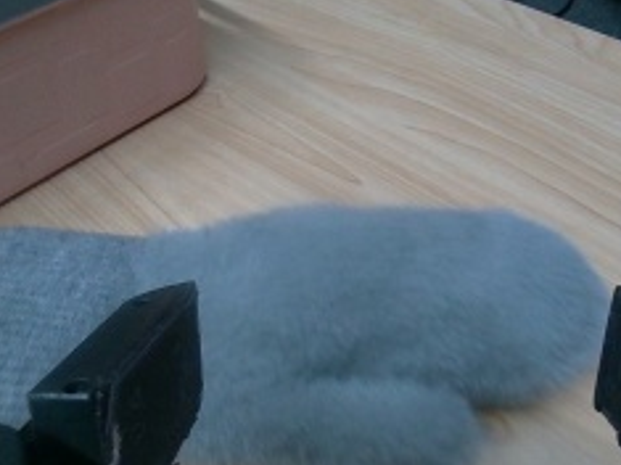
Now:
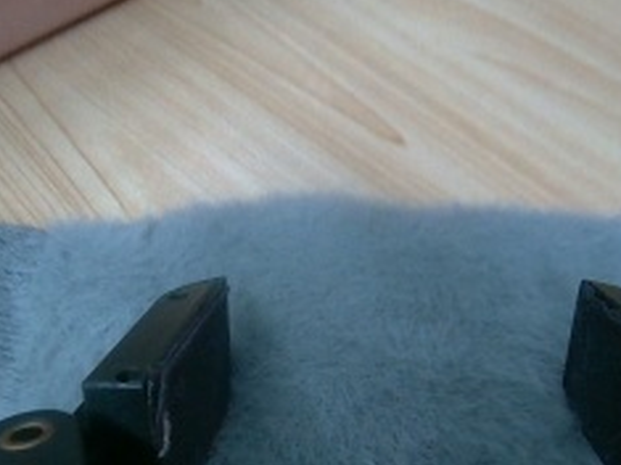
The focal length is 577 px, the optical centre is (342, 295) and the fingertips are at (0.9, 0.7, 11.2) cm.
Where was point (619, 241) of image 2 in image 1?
[484, 222]
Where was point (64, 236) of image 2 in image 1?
[158, 238]
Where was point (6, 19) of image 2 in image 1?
[102, 125]
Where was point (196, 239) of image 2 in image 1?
[236, 232]
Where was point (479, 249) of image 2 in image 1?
[405, 236]
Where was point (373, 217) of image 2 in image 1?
[341, 222]
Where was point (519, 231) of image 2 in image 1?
[423, 221]
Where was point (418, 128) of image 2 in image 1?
[370, 173]
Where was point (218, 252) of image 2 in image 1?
[249, 237]
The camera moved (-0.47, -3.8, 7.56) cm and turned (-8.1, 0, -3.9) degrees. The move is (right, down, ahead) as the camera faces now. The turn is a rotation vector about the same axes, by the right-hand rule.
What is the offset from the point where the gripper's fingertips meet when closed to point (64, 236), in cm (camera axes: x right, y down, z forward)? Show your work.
Match in image 1: (158, 238)
Lens distortion: small
Corrected for the turn = (158, 238) rotated by (8.1, 0, 3.9) degrees = (160, 141)
Shift in x = 160 − 64 = 96 px
Pixels from centre = 160 − 342 = -182 px
Depth = (focal length × move right − pixels from centre × move ahead) / shift = (577 × (-0.47) − (-182) × 7.56) / 96 = (-271.19 − (-1375.92)) / 96 = 1104.73 / 96 = 11.5 cm
Right of the camera = (x − centre x) × depth / focal length = (64 − 342) × 11.5 / 577 = -5.5 cm
Down from the camera = (y − centre y) × depth / focal length = (236 − 295) × 11.5 / 577 = -1.2 cm
From the fingertips = (right, down, depth) − fingertips = (-5.5, -1.2, 11.5) − (0.9, 0.7, 11.2) = (-6.4, -1.9, 0.3) cm
If I closed now, would that point be between the fingertips? no
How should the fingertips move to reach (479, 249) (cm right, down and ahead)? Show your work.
Match in image 1: (405, 236)
Lens distortion: small
Corrected for the turn = (405, 236) rotated by (8.1, 0, 3.9) degrees = (413, 156)
Shift in y = 156 − 249 = -93 px
Pixels from centre = 156 − 295 = -139 px
Depth = (focal length × move down − pixels from centre × move ahead) / shift = (577 × (-3.8) − (-139) × 7.56) / (-93) = (-2192.6 − (-1050.84)) / (-93) = -1141.76 / (-93) = 12.3 cm
Right of the camera = (x − centre x) × depth / focal length = (479 − 342) × 12.3 / 577 = 2.9 cm
Down from the camera = (y − centre y) × depth / focal length = (249 − 295) × 12.3 / 577 = -1.0 cm
From the fingertips = (right, down, depth) − fingertips = (2.9, -1.0, 12.3) − (0.9, 0.7, 11.2) = (2.0, -1.7, 1.1) cm
If I closed now, would that point be between the fingertips? no
